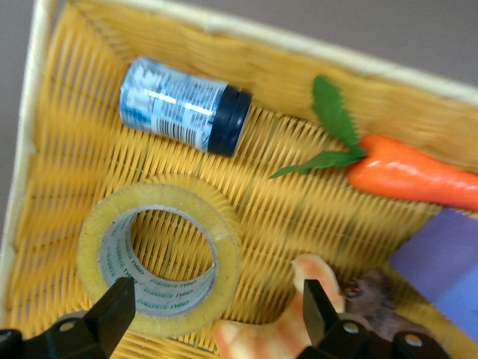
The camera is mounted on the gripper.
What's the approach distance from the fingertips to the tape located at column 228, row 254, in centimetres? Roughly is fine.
3 centimetres
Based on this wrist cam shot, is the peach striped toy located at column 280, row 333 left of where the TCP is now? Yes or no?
no
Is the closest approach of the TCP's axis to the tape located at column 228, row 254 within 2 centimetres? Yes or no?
yes
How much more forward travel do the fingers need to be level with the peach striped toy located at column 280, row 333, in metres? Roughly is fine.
0.05 metres
